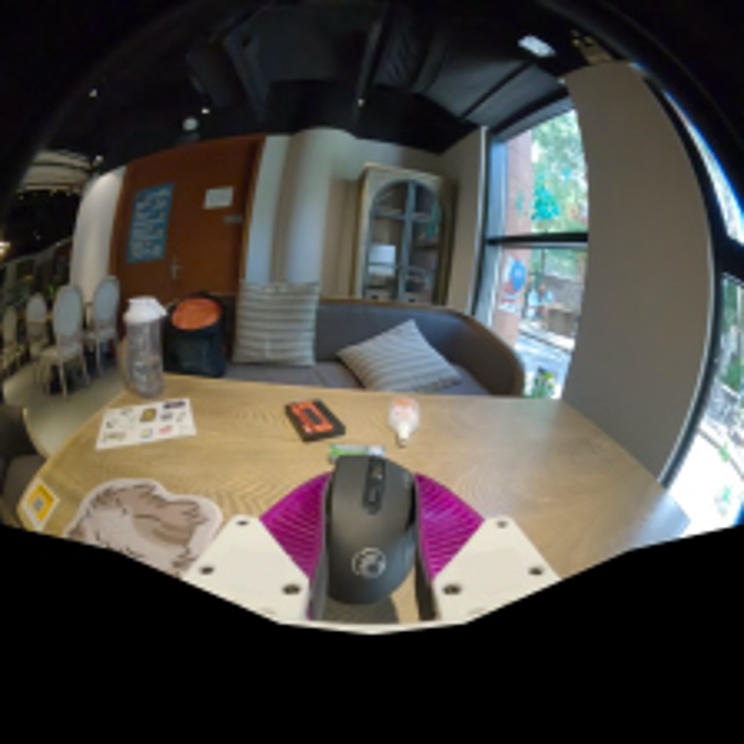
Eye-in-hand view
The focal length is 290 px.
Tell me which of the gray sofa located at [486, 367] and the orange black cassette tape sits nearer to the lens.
orange black cassette tape
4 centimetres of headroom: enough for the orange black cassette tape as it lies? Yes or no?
Yes
